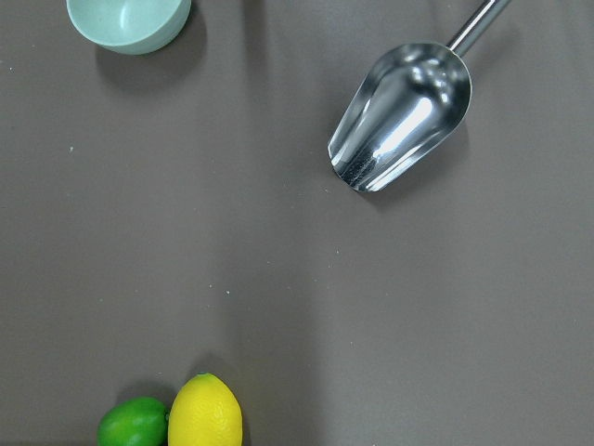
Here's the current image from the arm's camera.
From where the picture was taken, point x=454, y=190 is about 16 inches away.
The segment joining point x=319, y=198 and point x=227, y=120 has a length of 5 inches.
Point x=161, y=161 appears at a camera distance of 19 inches.
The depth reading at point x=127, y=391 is 17 inches.
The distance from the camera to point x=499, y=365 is 15 inches.
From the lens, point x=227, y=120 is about 18 inches away.
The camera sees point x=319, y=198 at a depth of 17 inches.
